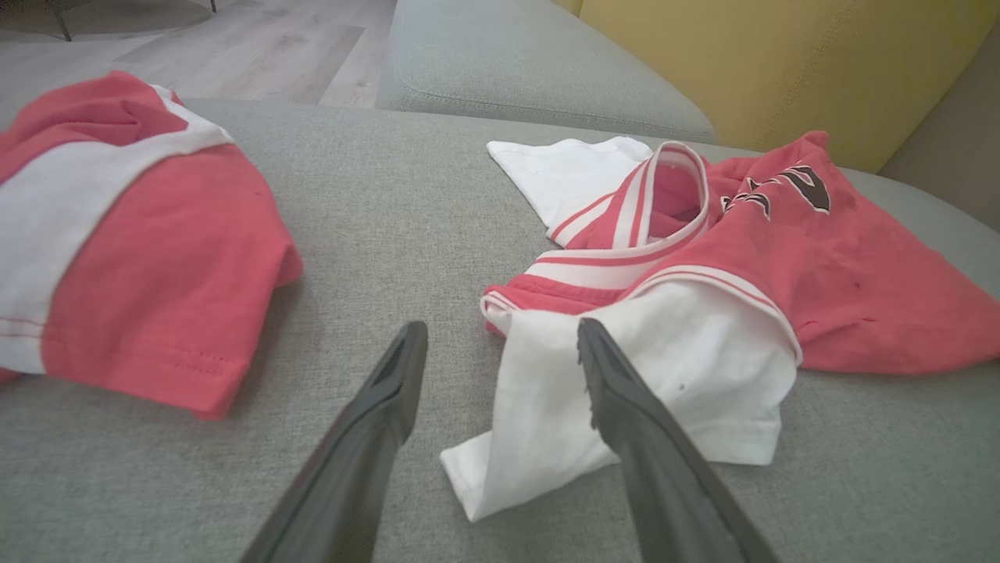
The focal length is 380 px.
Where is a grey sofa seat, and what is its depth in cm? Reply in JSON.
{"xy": [141, 483], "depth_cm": 11.4}
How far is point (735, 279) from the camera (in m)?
0.15
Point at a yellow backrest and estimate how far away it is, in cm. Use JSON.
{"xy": [790, 67], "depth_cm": 55.3}
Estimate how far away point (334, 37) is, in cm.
174.4
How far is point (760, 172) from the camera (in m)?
0.29
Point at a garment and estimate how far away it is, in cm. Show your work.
Location: (748, 229)
Edge pixels: (625, 178), (758, 464)
Apparent size = √((758 − 625)² + (464 − 178)²) = 315 px
Physical size ≈ 14.5 cm
Distance = focal length × physical size / apparent size = 380 × 14.5 / 315 = 17.5 cm
